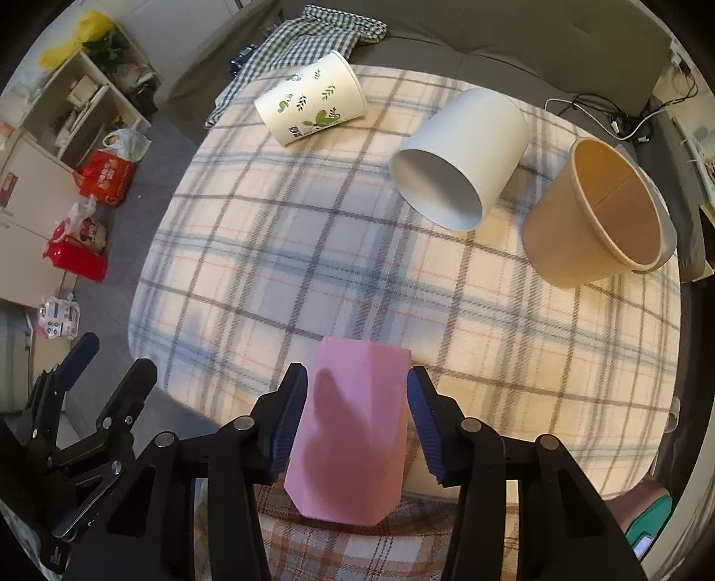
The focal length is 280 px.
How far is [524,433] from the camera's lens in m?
0.15

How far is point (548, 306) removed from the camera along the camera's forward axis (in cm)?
17.1

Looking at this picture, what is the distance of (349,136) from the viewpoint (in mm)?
214

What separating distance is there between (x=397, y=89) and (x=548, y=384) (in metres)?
0.30

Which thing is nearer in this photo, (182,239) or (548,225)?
(548,225)

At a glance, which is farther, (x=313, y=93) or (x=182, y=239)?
(x=182, y=239)

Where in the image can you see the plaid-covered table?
(312, 267)

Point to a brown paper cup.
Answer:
[594,214]

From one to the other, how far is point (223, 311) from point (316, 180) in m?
0.13

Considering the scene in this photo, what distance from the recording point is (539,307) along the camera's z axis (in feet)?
0.56

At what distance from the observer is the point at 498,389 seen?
16.5 cm

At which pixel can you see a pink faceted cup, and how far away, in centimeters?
[352,429], 11.6 centimeters

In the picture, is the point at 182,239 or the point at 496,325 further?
the point at 182,239

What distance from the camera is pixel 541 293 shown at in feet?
0.57

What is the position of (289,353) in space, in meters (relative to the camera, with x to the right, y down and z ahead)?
(-0.047, 0.037, 0.184)

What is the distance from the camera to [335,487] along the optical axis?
0.11 metres

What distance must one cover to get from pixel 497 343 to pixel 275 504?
0.20m

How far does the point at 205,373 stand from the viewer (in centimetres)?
18.7

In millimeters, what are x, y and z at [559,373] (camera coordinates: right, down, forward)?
(151, 55, 160)

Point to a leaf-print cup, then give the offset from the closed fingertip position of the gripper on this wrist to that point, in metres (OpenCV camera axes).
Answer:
[312, 104], offset (-0.036, -0.188, 0.043)

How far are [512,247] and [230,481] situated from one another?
214 millimetres

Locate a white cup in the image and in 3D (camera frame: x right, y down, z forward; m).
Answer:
[460,156], at (0.055, -0.077, 0.126)
